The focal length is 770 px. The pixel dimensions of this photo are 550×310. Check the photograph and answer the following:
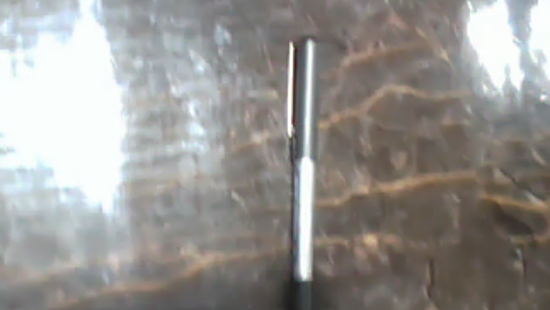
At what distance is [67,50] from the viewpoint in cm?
35.8

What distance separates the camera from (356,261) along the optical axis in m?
0.388

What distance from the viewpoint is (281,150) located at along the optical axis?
1.255ft

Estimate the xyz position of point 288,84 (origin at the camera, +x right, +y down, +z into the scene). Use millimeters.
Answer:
(7, -35, 385)

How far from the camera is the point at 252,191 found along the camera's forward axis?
37.7cm

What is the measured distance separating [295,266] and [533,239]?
12.8 cm

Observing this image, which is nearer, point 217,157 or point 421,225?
point 217,157

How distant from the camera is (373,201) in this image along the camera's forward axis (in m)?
0.393

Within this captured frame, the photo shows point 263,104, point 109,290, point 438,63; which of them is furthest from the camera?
point 438,63

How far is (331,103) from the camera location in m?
0.391

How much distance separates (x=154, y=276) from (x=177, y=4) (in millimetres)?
132

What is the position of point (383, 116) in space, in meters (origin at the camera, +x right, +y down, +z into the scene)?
(0.054, -0.019, 0.398)

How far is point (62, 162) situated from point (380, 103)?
0.161 m

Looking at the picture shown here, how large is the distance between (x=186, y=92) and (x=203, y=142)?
0.083ft

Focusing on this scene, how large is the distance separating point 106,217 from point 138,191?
0.064 ft

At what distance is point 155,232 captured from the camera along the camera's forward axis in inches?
14.30

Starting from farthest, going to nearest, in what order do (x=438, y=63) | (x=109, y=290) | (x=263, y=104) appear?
1. (x=438, y=63)
2. (x=263, y=104)
3. (x=109, y=290)

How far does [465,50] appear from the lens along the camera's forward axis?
411 mm

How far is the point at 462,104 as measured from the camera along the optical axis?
0.409 m

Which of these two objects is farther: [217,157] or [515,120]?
[515,120]

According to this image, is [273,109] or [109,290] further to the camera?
[273,109]

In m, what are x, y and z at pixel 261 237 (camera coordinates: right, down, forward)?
(-0.007, 0.040, 0.376)

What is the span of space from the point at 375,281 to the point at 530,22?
6.23 inches
